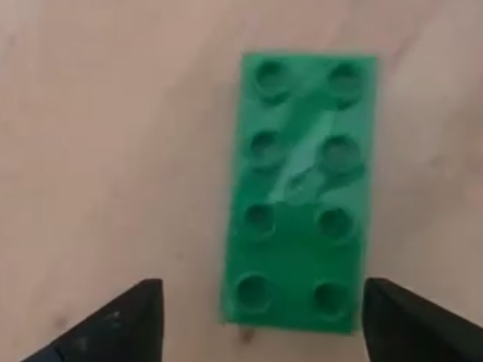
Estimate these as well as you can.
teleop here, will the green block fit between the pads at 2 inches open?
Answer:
Yep.
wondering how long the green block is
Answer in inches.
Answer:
Around 2.4 inches.
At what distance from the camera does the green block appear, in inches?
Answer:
Around 4.5 inches.
